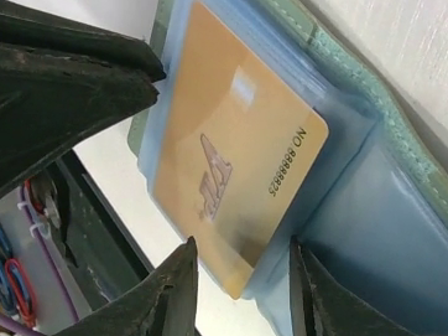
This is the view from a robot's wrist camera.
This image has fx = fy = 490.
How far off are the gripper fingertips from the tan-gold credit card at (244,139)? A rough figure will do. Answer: About 38 mm.
